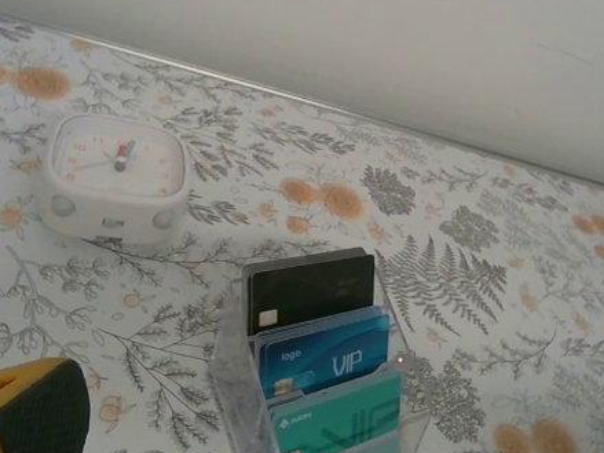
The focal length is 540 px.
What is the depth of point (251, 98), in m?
0.532
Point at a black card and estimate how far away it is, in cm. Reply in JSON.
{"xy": [290, 291], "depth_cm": 31.3}
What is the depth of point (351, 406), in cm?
30.4
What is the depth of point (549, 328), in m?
0.479
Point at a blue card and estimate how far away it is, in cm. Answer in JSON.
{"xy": [315, 355], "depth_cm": 30.5}
